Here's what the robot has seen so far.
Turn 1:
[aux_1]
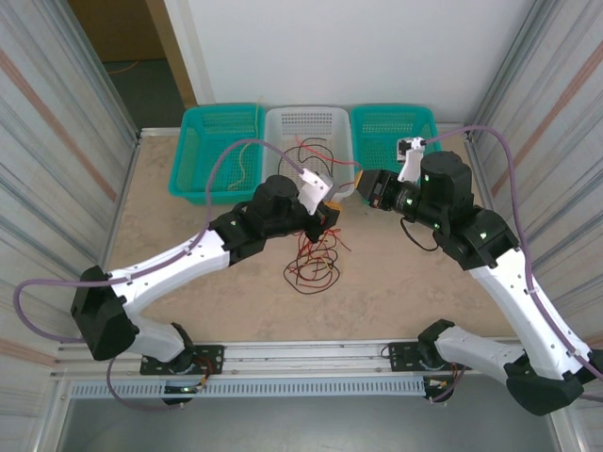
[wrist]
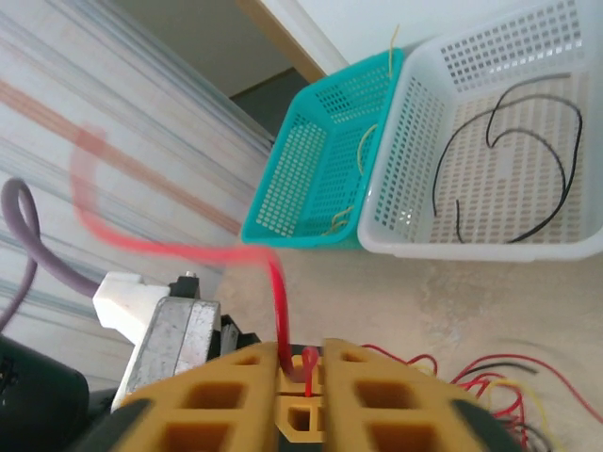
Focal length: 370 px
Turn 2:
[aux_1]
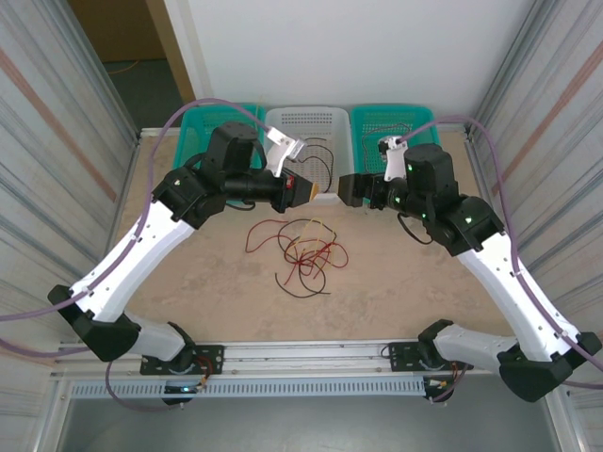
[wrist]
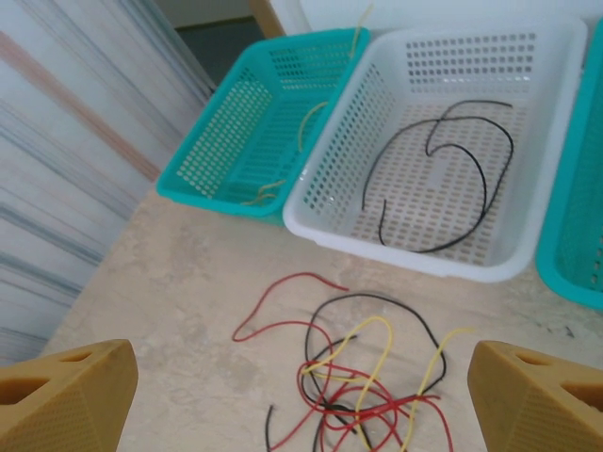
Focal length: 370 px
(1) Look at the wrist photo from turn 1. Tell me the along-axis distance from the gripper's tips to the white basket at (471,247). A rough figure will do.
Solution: The approach-axis offset between the TCP and the white basket at (471,247) is 25 centimetres.
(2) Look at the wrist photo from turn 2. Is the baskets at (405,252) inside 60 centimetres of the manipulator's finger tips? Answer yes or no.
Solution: Yes
